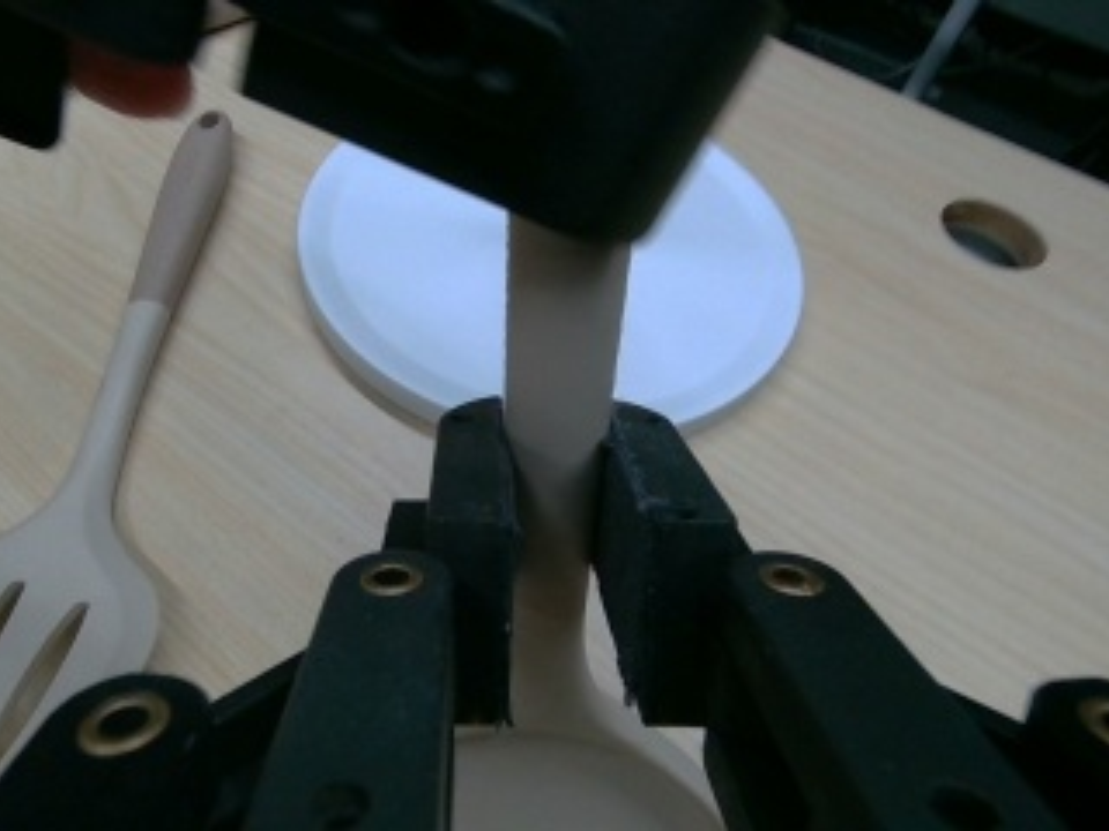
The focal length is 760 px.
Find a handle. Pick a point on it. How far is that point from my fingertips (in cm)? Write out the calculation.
Where the fingertips would meet: pixel (543, 458), depth ≈ 11.2 cm
Handle: pixel (195, 178), depth ≈ 30.8 cm
Forward = object depth - fingertip depth = 30.8 - 11.2 = 19.6 cm
Right of the fingertips ≈ -12.7 cm
Down from the fingertips ≈ -10.4 cm
Distance = √(forward² + right² + down²) = √(19.6² + (-12.7)² + (-10.4)²) = 25.6 cm
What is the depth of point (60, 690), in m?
0.18
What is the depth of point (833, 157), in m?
0.38
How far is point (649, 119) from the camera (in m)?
0.08
